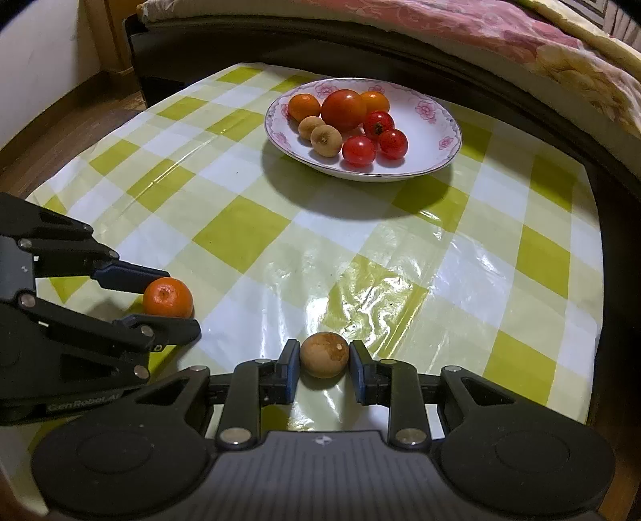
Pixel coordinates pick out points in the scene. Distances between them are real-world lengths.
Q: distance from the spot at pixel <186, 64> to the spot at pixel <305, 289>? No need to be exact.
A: 65cm
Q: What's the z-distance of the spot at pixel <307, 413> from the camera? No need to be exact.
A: 15cm
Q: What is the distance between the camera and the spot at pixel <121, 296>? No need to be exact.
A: 18cm
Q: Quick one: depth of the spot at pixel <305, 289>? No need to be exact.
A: 19cm
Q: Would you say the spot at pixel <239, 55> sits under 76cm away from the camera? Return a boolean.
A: true
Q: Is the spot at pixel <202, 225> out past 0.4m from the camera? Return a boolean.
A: false
